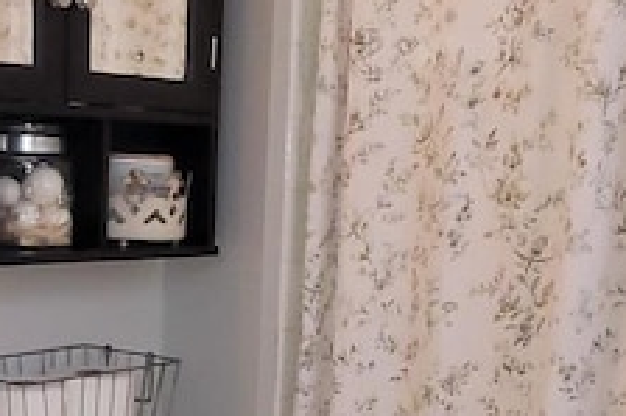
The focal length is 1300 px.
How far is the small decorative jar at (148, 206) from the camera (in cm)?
197.1
